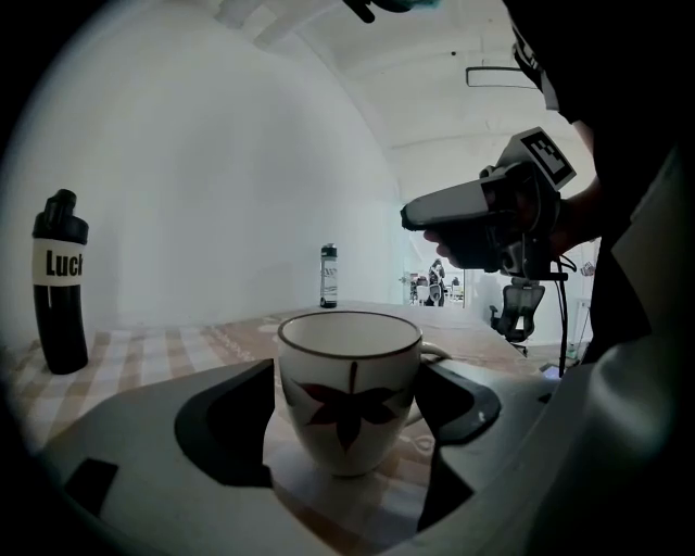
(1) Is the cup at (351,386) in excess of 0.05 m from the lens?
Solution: yes
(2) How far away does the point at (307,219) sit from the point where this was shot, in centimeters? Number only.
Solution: 63.5
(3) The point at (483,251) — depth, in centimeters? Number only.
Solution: 14.0
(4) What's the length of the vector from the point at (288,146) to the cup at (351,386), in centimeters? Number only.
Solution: 75.1
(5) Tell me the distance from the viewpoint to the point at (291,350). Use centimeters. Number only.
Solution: 7.3
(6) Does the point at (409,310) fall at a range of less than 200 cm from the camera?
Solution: yes
